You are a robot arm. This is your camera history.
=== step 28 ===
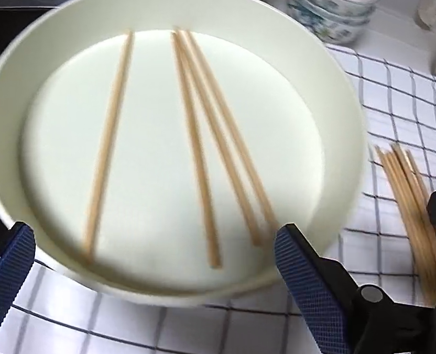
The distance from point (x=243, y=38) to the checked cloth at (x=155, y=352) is 12 inches.
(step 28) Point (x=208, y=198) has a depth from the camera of 9 inches.
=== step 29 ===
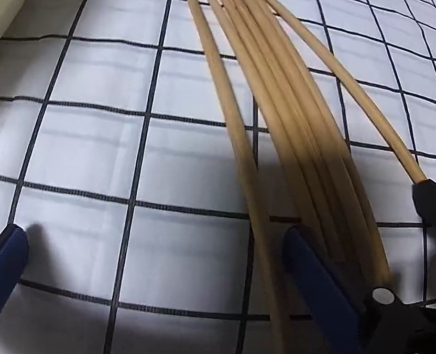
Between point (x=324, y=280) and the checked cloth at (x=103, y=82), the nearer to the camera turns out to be point (x=324, y=280).
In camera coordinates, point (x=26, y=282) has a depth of 4 inches.
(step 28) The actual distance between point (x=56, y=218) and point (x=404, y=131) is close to 15 inches.
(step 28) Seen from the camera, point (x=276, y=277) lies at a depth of 7 inches.
